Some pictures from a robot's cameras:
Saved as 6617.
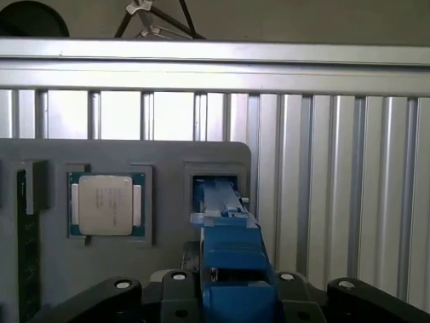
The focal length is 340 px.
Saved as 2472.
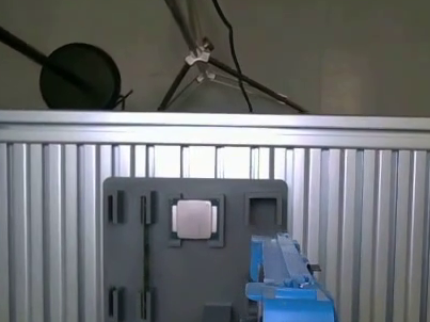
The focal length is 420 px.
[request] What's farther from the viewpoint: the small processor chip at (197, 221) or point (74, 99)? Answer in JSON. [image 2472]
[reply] {"estimate": "point (74, 99)"}
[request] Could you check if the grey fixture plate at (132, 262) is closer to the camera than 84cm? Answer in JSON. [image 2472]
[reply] {"estimate": true}
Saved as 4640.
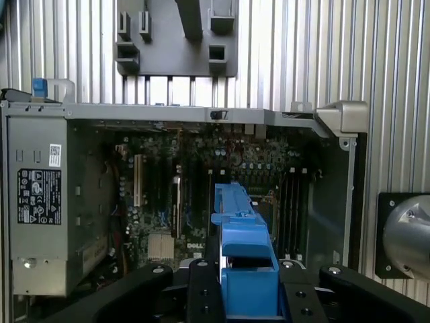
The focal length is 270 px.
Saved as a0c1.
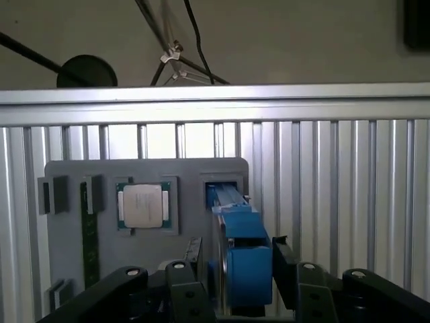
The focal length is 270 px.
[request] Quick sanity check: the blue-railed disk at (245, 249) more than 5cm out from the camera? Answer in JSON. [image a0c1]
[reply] {"estimate": true}
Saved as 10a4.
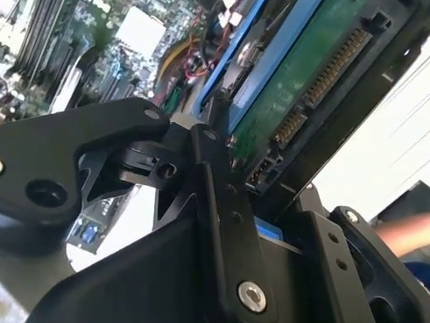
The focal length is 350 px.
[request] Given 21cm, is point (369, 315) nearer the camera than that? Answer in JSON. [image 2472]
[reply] {"estimate": false}
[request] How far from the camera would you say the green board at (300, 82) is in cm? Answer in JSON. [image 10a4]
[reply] {"estimate_cm": 10.8}
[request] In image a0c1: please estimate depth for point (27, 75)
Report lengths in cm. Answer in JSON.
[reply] {"estimate_cm": 106.7}
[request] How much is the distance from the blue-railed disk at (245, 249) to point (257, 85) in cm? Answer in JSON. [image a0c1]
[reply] {"estimate_cm": 19.6}
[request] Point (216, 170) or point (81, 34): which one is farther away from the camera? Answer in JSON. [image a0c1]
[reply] {"estimate": "point (81, 34)"}
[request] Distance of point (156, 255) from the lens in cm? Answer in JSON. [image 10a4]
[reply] {"estimate_cm": 7.4}
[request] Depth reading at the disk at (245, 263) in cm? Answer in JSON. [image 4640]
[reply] {"estimate_cm": 11.2}
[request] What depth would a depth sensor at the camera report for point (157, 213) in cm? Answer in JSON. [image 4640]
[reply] {"estimate_cm": 45.8}
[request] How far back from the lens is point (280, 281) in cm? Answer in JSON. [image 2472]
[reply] {"estimate_cm": 14.2}
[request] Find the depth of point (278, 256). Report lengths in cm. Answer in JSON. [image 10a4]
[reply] {"estimate_cm": 9.3}
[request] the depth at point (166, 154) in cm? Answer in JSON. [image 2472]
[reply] {"estimate_cm": 48.5}
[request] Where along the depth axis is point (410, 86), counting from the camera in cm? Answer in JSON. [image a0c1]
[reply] {"estimate_cm": 27.4}
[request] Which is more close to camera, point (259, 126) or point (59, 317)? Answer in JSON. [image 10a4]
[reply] {"estimate": "point (59, 317)"}
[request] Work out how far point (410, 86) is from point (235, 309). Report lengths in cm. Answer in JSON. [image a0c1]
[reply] {"estimate_cm": 28.8}
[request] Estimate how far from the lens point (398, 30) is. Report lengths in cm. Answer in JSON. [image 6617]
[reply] {"estimate_cm": 108.4}
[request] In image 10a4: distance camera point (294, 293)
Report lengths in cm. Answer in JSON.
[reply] {"estimate_cm": 8.4}
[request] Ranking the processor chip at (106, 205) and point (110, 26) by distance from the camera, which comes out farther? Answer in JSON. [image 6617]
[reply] {"estimate": "point (110, 26)"}
